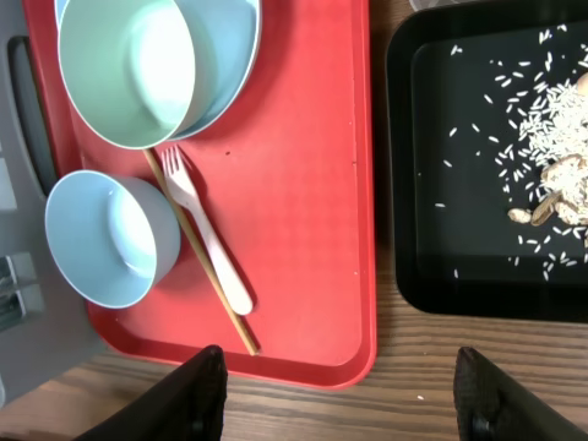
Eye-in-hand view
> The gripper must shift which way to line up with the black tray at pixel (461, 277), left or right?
right
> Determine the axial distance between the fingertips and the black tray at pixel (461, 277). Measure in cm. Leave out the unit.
17.6
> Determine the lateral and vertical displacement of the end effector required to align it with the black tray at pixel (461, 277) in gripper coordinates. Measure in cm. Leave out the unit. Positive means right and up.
[8.8, -8.8]
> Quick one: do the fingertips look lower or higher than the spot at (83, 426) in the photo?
higher
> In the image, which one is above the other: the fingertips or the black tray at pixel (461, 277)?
the black tray at pixel (461, 277)
